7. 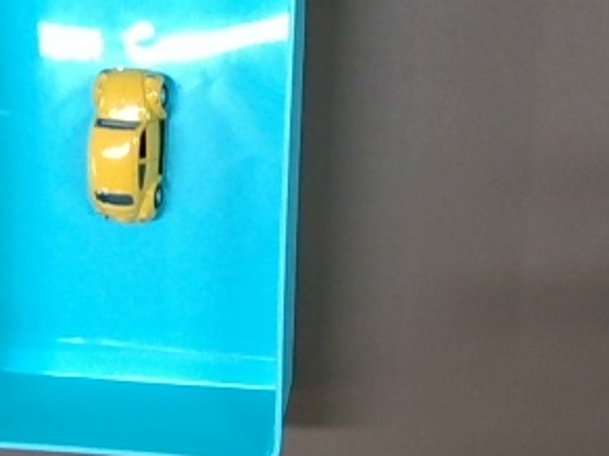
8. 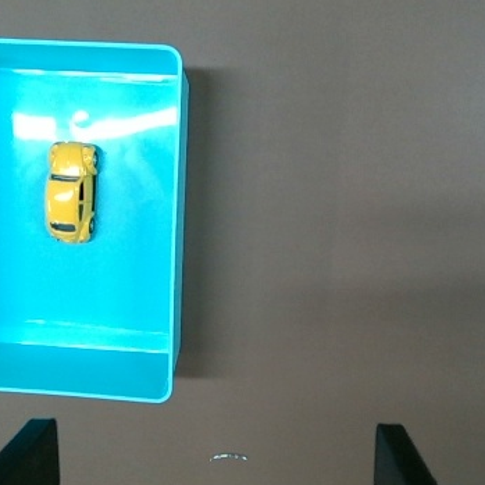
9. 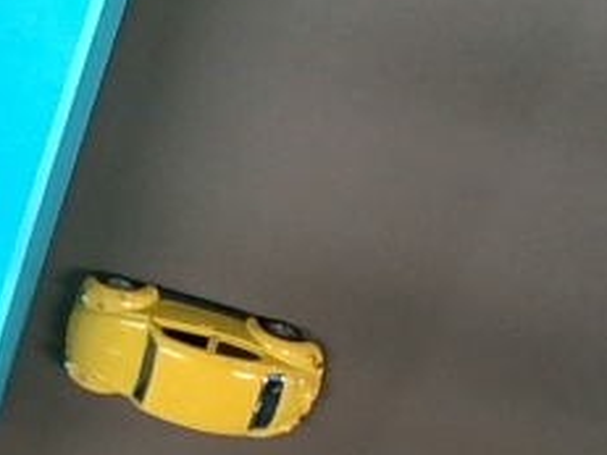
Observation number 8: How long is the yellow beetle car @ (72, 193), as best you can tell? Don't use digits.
Ten centimetres.
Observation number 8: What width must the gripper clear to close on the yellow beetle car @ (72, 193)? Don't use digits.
Five centimetres.
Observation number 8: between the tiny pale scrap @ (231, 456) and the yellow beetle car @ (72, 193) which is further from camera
The tiny pale scrap.
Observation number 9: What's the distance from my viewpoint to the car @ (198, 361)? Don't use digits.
Forty centimetres.
